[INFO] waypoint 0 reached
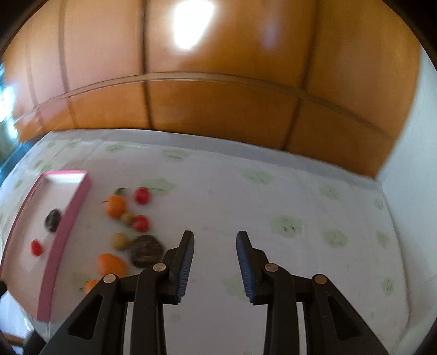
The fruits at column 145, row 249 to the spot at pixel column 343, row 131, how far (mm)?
Just about 511 mm.
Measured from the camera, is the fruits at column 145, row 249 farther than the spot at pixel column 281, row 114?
no
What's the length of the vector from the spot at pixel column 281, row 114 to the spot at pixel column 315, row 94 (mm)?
approx 106 mm
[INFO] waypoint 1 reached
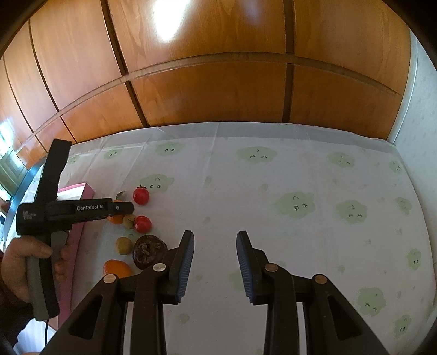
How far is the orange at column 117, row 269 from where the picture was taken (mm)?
Roughly 167 mm from the viewpoint.
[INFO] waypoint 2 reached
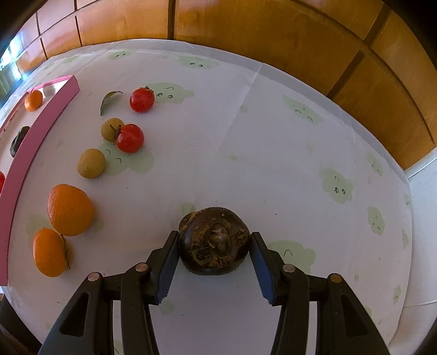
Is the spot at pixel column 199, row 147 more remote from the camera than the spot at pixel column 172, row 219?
yes
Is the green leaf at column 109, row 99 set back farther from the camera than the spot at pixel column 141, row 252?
yes
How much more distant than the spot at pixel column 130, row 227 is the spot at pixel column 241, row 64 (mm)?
It's 112 mm farther away.
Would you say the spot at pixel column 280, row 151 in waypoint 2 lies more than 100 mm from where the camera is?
yes
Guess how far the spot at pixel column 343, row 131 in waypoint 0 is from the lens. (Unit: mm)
That's 330 mm.
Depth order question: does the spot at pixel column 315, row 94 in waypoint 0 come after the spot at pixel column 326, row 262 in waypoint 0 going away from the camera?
yes
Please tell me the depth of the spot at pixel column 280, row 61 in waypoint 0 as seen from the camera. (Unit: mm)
About 260 mm.
